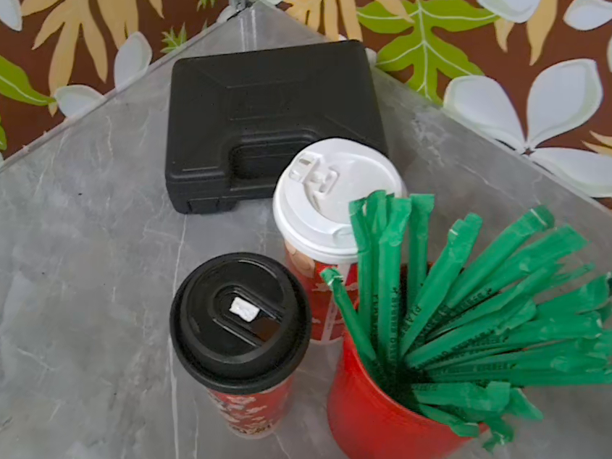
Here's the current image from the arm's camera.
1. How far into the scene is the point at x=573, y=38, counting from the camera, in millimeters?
That's 548 mm.
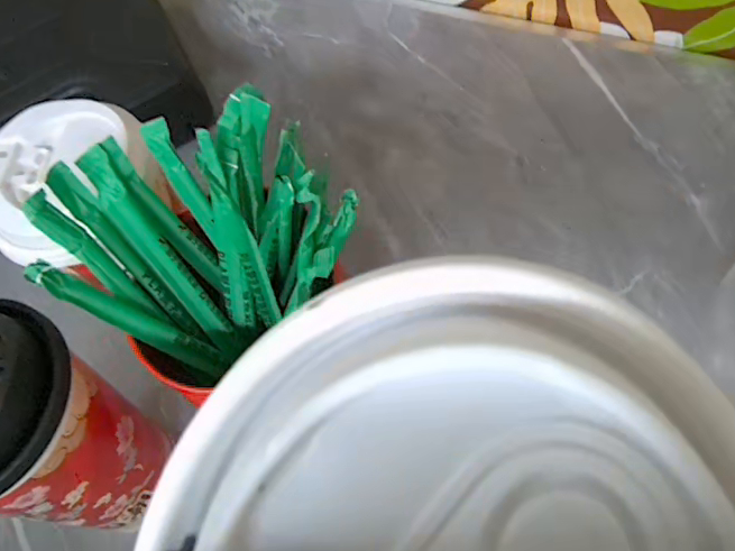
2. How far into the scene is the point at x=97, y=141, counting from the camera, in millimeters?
That's 408 mm.
